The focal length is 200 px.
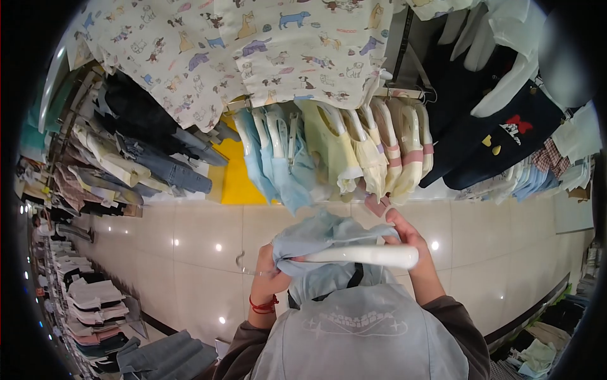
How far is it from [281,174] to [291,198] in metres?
0.108

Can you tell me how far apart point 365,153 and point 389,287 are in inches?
12.68

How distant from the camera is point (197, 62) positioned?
18.3 centimetres

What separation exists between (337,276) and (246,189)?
1109mm

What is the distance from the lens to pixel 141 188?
0.862 meters

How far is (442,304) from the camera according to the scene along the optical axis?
0.276 m

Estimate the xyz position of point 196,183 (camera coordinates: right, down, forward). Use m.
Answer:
(-0.421, -0.057, 0.628)

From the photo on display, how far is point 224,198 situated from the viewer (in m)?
1.378

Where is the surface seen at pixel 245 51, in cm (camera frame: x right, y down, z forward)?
(-7.6, -17.2, 17.1)

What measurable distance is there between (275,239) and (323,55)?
24.2 cm

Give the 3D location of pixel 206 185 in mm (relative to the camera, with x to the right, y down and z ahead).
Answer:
(-401, -51, 672)

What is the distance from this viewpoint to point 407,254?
0.864 ft

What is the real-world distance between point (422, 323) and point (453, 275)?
1.445 m

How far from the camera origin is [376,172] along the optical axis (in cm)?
48.7

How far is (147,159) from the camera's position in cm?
42.6

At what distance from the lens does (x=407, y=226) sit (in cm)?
30.3

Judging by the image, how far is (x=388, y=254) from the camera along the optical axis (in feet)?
0.858
